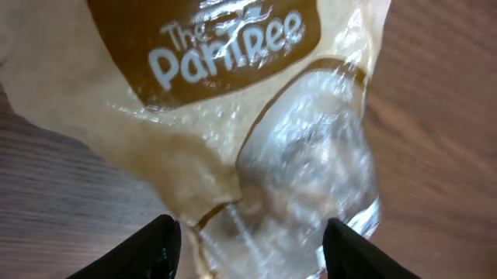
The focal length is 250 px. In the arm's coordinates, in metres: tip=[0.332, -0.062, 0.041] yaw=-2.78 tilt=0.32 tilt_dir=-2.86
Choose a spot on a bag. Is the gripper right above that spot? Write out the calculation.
Bag: pixel (206, 89)
Spot straight below the gripper: (219, 163)
Gap right in the image ≈ -0.004 m
Gap up in the image ≈ 0.041 m
Image right, in the arm's axes = (cos(yaw), sin(yaw)) = (cos(-2.78), sin(-2.78)) = (-0.935, -0.354)
Image up, in the arm's axes = (-sin(yaw), cos(yaw)) = (0.354, -0.935)
Move = gap right × image right + gap up × image up = -0.004 × (-0.935, -0.354) + 0.041 × (0.354, -0.935) = (0.018, -0.037) m
Goal = tip + move = (0.332, -0.062) + (0.018, -0.037) = (0.350, -0.099) m
Length of the move = √(0.018² + (-0.037)²) = 0.041 m
Lined up (within 0.02 m)? 0.041 ≥ 0.02, so no
